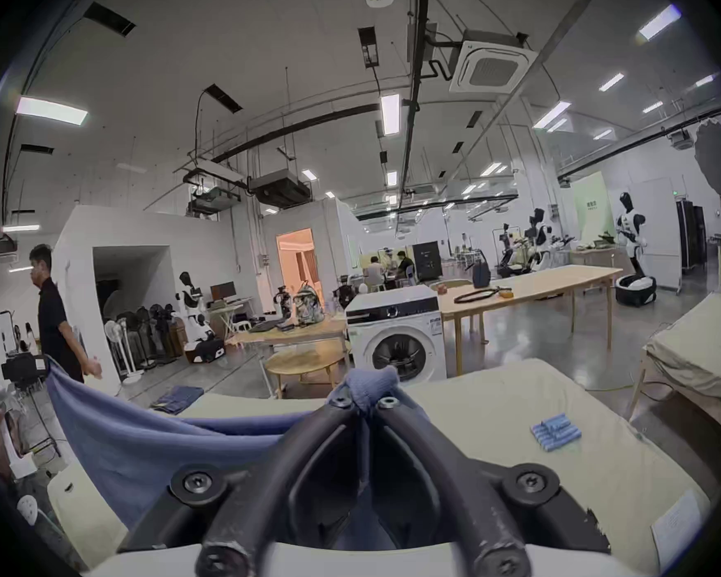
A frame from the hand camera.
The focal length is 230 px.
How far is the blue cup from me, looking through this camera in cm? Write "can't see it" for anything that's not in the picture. can't see it
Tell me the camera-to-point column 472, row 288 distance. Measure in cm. Approximately 191 cm
